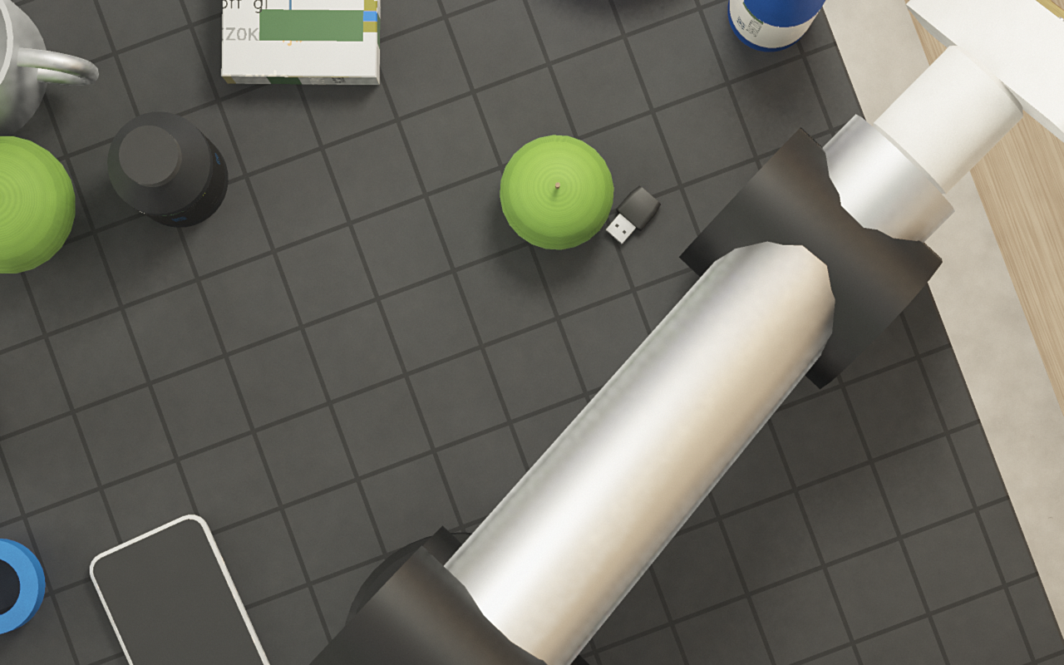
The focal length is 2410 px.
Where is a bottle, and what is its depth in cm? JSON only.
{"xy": [167, 169], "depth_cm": 121.9}
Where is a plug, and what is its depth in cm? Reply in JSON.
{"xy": [633, 214], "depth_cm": 132.0}
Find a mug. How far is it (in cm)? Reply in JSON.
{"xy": [31, 68], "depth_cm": 128.7}
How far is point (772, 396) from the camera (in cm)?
118.6
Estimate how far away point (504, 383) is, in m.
1.323
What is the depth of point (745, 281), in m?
1.201
